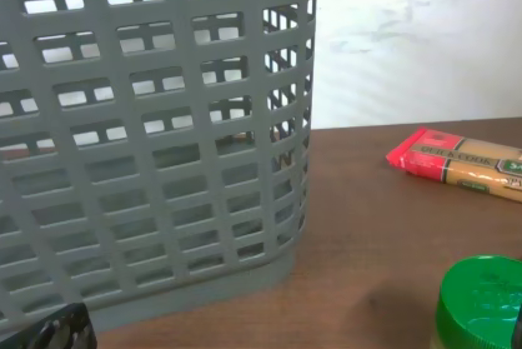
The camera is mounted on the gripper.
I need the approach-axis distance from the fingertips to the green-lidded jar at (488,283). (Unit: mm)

Around 102 mm forward.

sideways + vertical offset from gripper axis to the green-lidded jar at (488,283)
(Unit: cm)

It's 9.8 cm to the right and 7.2 cm down in the gripper's frame.

